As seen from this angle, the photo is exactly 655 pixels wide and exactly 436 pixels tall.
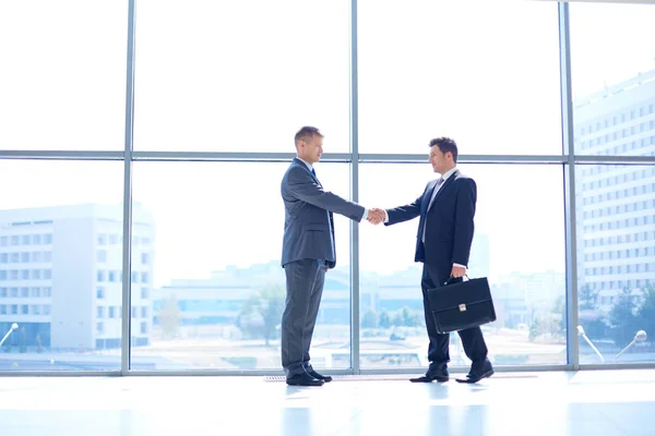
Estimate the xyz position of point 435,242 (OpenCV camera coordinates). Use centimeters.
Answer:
(62, 14, 441)

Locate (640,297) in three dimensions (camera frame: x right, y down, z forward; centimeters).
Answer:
(209, 53, 514)

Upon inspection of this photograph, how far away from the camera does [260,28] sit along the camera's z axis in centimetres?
504

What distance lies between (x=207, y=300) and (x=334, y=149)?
4.14 ft

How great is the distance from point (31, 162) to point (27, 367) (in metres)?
1.30

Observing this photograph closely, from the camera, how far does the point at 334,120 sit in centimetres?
500

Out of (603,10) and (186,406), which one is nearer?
(186,406)

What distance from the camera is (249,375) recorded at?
4852 mm

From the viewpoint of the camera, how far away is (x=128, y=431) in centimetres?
280

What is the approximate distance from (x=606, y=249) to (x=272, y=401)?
2.68 metres

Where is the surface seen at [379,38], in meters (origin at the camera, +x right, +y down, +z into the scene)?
(0.34, -1.18, 5.04)

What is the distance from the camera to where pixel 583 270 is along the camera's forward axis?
16.6 ft

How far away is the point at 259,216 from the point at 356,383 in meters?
1.28

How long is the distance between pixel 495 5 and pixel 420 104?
2.82 ft

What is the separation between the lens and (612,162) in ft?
16.7

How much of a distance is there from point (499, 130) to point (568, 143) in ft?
1.48

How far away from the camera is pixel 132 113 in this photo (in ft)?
16.0

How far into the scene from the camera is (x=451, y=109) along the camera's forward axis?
5.09 m

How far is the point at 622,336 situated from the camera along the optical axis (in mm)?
5137

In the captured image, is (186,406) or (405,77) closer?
(186,406)

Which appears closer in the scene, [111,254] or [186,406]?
[186,406]
